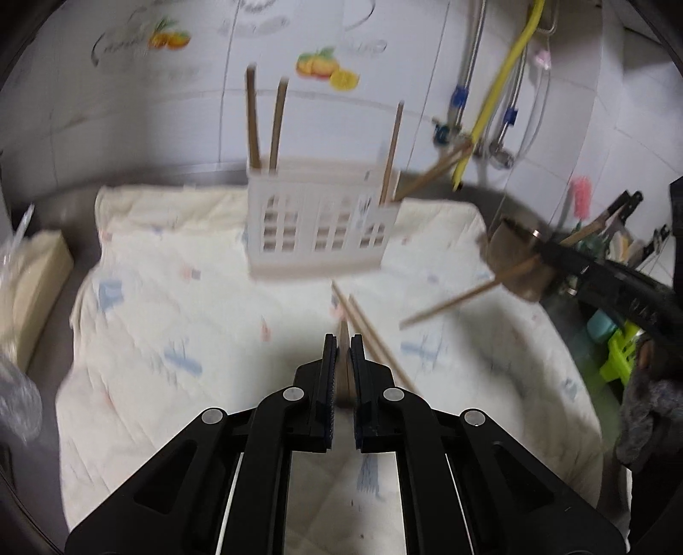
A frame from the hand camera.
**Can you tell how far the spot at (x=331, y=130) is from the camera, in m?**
0.367 m.

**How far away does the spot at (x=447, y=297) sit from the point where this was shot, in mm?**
366 mm.

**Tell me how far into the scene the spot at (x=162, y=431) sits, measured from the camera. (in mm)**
154 mm.

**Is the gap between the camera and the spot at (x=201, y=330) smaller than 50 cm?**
Yep.

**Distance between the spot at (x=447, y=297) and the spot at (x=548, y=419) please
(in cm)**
23.3 cm.

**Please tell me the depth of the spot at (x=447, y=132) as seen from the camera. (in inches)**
16.0 in.

